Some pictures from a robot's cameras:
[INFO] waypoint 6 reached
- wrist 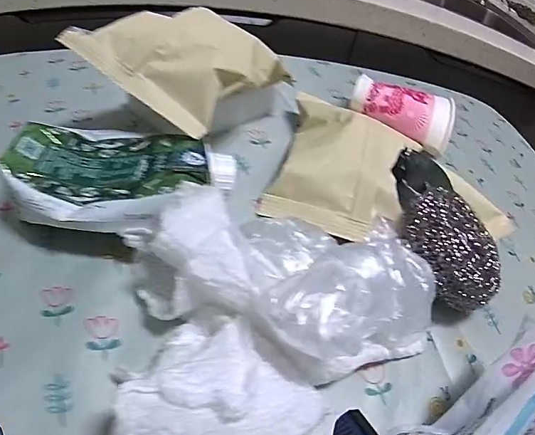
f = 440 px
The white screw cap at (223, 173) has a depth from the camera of 23.9 centimetres.
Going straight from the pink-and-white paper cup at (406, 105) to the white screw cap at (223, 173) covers 18.5 centimetres.
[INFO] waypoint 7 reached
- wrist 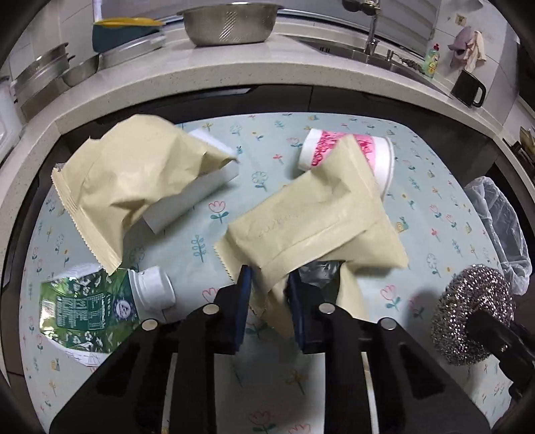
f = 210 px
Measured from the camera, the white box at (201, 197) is 17.6 centimetres away.
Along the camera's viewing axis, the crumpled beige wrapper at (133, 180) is 9.6 centimetres out.
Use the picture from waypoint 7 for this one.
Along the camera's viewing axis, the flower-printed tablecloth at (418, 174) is 22.4 centimetres out.
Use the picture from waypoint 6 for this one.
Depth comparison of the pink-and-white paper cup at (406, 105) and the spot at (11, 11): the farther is the spot at (11, 11).
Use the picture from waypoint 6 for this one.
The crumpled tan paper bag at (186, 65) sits 24.3 centimetres from the camera.
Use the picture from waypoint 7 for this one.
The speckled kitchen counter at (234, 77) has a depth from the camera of 26.3 centimetres.
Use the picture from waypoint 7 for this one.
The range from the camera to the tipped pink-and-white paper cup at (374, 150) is 16.2 centimetres.
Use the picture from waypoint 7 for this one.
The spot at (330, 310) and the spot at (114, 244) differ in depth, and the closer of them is the spot at (330, 310).
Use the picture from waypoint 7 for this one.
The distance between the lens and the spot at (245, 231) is 12.6 centimetres.
